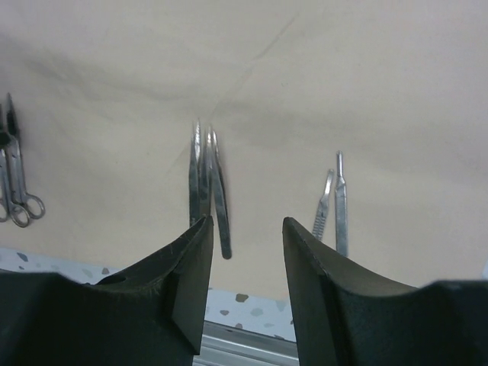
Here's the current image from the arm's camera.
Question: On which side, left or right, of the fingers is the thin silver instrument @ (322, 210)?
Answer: right

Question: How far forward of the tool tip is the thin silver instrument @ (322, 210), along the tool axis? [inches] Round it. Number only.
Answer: 3

